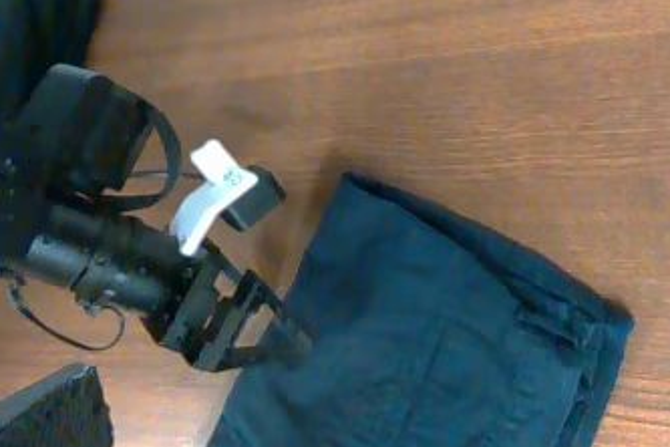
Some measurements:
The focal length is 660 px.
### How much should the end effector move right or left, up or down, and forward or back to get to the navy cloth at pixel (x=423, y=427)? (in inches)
right 0.3, down 11.9, forward 11.1

